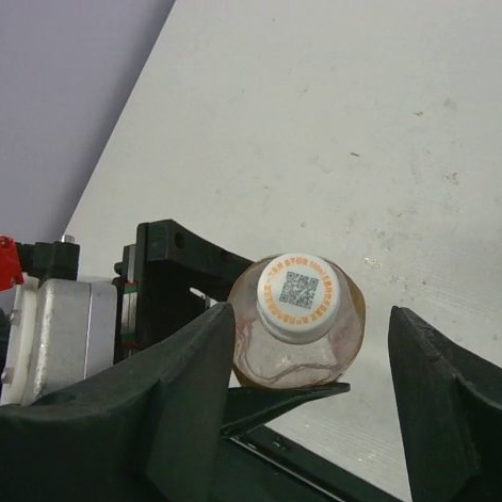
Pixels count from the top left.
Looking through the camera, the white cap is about 16.1 cm away.
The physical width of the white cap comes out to 2.8 cm.
